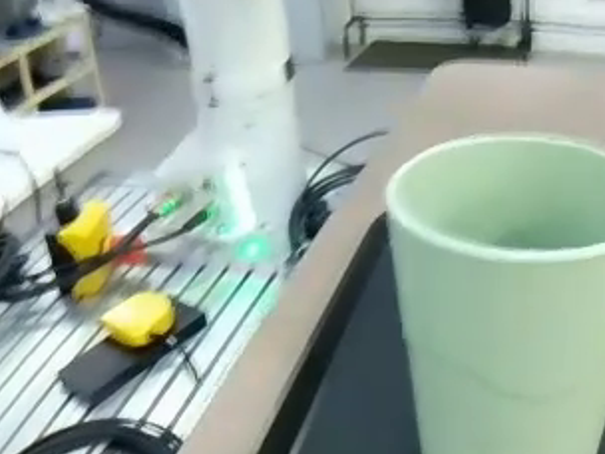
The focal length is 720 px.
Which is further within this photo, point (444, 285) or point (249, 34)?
point (249, 34)

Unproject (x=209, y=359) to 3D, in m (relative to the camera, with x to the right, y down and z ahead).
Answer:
(-0.087, 0.120, 0.660)

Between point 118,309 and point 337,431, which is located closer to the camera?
point 337,431

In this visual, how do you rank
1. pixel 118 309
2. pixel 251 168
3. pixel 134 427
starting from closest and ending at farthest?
pixel 134 427
pixel 118 309
pixel 251 168

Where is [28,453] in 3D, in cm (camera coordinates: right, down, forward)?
(-24.0, 18.1, 56.9)

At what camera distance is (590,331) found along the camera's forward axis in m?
0.197

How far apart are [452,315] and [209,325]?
52.5 cm

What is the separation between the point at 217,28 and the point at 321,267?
0.340 metres

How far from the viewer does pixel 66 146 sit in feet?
3.431

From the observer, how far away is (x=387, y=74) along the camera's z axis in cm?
373.3

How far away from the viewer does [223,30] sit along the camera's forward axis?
72.8cm

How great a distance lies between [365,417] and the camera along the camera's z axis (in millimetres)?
365

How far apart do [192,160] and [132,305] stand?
0.655 ft

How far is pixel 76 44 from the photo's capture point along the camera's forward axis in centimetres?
335.9

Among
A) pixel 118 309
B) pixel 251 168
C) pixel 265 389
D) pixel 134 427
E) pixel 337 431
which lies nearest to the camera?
pixel 337 431

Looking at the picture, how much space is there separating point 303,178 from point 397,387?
0.485 metres

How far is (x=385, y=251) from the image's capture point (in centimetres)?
50.5

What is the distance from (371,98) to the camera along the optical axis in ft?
11.180

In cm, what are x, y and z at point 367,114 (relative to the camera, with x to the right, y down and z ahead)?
(28.1, -51.0, 324.4)

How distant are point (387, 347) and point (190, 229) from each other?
44.2 cm

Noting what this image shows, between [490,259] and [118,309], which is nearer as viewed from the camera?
[490,259]

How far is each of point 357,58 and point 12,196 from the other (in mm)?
3318

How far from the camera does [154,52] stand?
475.2cm
